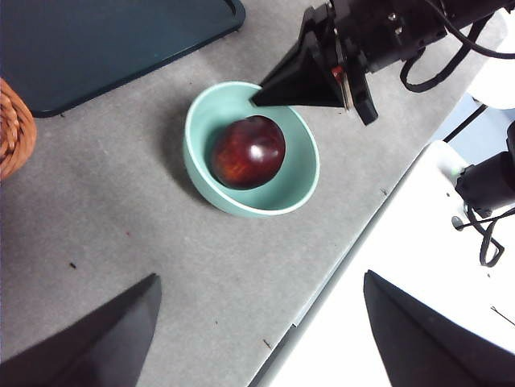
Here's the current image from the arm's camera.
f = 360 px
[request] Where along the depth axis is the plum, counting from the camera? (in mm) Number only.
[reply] 296
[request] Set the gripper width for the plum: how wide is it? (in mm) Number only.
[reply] 57
